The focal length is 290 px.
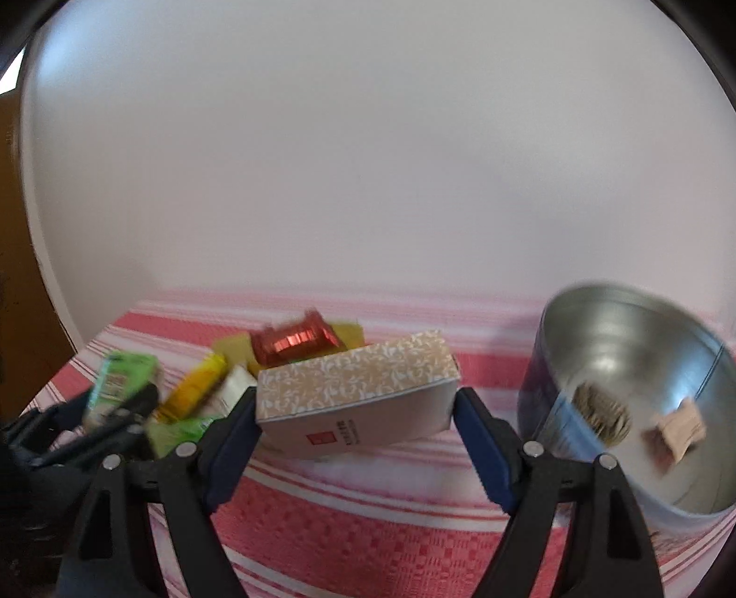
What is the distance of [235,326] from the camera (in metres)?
0.351

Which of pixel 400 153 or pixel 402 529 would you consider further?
pixel 400 153

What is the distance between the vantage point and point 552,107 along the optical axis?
0.218m

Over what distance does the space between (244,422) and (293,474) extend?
111 mm

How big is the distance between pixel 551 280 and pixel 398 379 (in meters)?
0.318

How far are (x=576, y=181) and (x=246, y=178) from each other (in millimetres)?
411

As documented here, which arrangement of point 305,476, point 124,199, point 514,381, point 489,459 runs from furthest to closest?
point 124,199, point 514,381, point 305,476, point 489,459

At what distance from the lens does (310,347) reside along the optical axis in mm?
216

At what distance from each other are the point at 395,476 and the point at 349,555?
0.204ft

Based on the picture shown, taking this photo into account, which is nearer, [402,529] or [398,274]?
[402,529]

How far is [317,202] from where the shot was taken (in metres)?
0.335

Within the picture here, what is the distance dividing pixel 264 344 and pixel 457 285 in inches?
9.45

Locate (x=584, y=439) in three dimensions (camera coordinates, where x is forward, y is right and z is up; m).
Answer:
(0.104, 0.112, -0.070)

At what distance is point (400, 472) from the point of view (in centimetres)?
16.6

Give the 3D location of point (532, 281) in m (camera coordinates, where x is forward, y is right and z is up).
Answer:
(0.323, 0.208, 0.024)

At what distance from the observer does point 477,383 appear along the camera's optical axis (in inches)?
9.14

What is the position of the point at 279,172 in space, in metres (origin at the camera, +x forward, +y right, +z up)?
(0.322, -0.108, 0.158)

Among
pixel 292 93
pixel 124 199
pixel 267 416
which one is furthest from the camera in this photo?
pixel 124 199

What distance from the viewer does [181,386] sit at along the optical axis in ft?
0.615

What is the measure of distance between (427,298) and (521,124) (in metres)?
0.245

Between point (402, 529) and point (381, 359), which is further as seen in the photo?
point (402, 529)

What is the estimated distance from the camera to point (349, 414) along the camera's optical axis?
3.68 inches

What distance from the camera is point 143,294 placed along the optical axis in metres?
0.493
